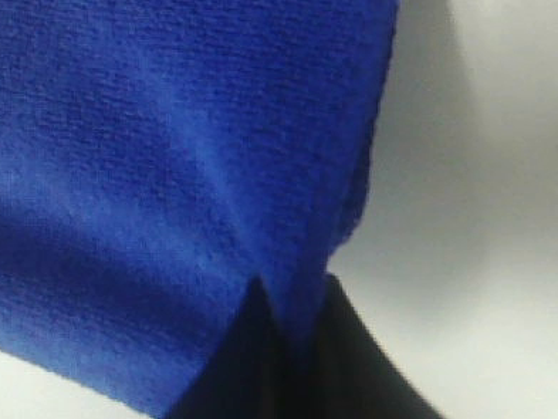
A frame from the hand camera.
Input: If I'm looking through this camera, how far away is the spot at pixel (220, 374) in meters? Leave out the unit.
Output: 0.088
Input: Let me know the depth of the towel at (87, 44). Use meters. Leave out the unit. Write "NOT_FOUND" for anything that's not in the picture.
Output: 0.141
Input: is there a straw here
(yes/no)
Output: No.
